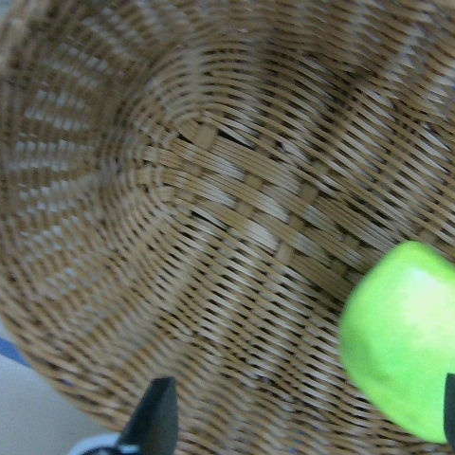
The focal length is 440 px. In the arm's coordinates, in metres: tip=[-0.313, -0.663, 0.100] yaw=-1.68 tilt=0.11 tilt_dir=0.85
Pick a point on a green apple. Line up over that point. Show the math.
Green apple: pixel (420, 321)
Going straight down, the gripper lands at: (312, 327)
Gap right in the image ≈ 0.046 m
Gap up in the image ≈ 0.018 m
Image right, in the arm's axes = (cos(yaw), sin(yaw)) = (cos(-1.68), sin(-1.68)) = (-0.109, -0.994)
Image up, in the arm's axes = (-sin(yaw), cos(yaw)) = (0.994, -0.109)
Move = gap right · image right + gap up · image up = 0.046 · (-0.109, -0.994) + 0.018 · (0.994, -0.109) = (0.013, -0.048) m
Target = tip + move = (-0.313, -0.663) + (0.013, -0.048) = (-0.300, -0.711) m
Length of the move = √(0.013² + (-0.048)²) = 0.050 m
Lined up to begin with (within 0.02 m)? 0.050 ≥ 0.02, so no
